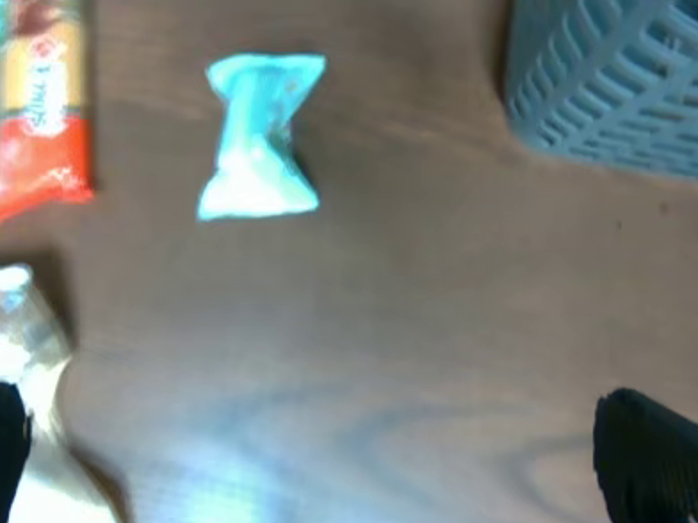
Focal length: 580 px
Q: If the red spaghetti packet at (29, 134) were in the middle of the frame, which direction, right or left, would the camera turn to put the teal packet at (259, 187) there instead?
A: right
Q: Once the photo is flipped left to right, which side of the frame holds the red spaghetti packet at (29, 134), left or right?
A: right
